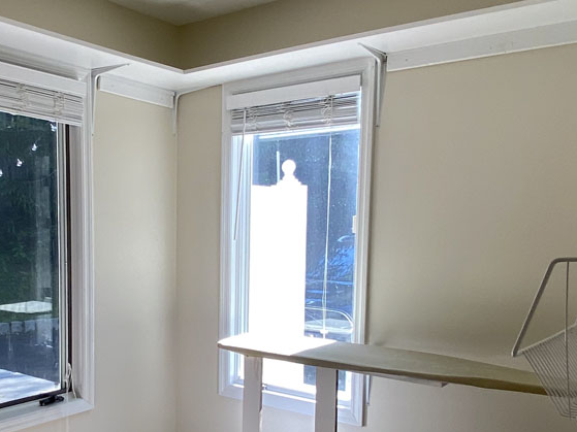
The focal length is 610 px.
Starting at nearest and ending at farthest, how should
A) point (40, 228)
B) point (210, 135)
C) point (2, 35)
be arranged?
point (2, 35), point (40, 228), point (210, 135)

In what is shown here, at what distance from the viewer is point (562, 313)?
2405mm

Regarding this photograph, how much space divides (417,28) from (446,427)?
1.57 meters

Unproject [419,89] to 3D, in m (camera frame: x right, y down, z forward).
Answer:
(0.52, -0.51, 2.73)

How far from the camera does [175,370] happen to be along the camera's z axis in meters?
3.38

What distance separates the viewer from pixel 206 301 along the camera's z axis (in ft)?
10.7

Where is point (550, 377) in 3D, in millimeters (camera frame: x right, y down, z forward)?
(429, 275, 1073)

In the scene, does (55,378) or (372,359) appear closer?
(372,359)

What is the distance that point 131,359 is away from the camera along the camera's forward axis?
3.09 metres

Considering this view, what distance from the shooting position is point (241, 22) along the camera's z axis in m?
3.25

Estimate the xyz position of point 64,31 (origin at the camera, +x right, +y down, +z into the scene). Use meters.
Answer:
(-1.03, -0.84, 2.77)

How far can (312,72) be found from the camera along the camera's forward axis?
2.99m

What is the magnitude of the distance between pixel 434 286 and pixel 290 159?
0.94 m

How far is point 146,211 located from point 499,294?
1.75m

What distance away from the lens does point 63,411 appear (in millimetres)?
2662

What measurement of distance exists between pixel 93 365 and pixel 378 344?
1.36 m

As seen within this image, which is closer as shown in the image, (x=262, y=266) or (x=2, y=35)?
(x=2, y=35)

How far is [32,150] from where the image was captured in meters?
2.69

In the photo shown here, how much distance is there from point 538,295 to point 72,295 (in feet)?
7.51

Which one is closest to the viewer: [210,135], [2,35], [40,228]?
[2,35]

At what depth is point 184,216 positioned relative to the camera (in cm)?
338

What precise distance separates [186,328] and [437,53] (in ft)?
6.07

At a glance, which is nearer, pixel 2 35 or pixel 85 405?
pixel 2 35
